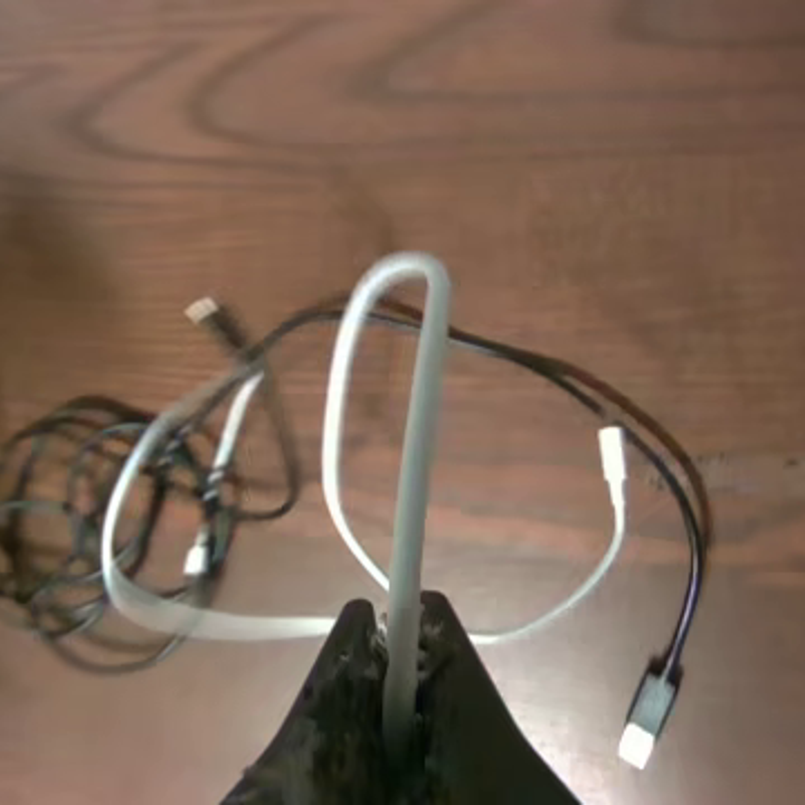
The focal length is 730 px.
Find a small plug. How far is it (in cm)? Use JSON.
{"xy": [654, 696], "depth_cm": 32.1}
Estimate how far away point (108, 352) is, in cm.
43.8
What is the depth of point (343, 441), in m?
0.38
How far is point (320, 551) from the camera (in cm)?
38.4
